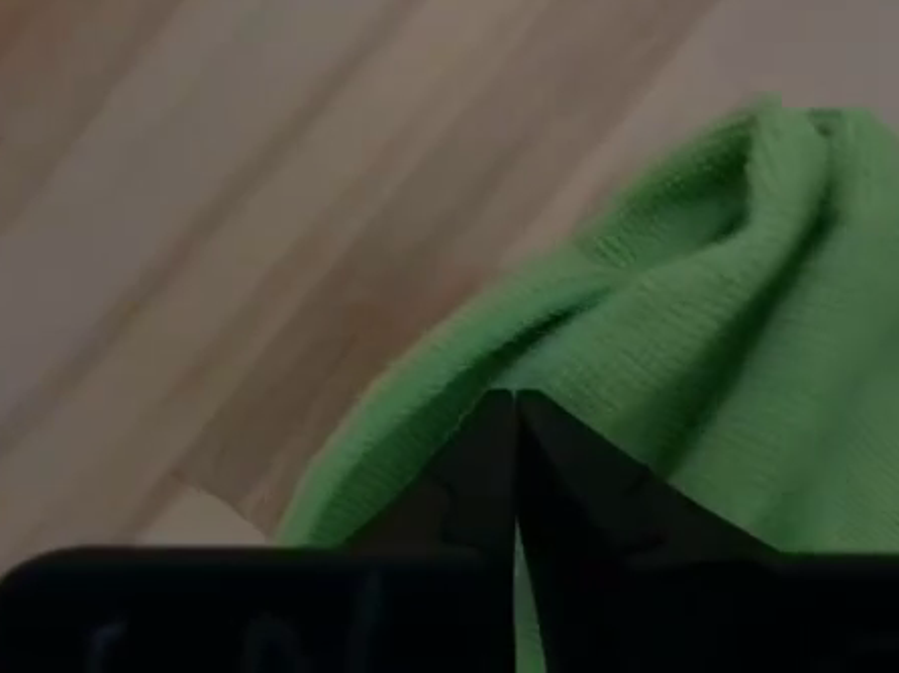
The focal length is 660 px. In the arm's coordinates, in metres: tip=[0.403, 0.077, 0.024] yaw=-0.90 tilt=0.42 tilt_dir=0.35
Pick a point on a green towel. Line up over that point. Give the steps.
Green towel: pixel (623, 382)
Going straight down, the gripper lands at: (492, 412)
Offset right in the image ≈ 0.020 m
Offset up in the image ≈ 0.007 m
Image right, in the arm's axes = (cos(yaw), sin(yaw)) = (cos(-0.90), sin(-0.90)) = (0.622, -0.783)
Image up, in the arm's axes = (-sin(yaw), cos(yaw)) = (0.783, 0.622)
Move = offset right × image right + offset up × image up = 0.020 × (0.622, -0.783) + 0.007 × (0.783, 0.622) = (0.018, -0.011) m
New position = tip + move = (0.403, 0.077) + (0.018, -0.011) = (0.421, 0.066) m
Length of the move = √(0.018² + (-0.011)²) = 0.021 m
Lined up already (within 0.02 m)? 0.021 ≥ 0.02, so no
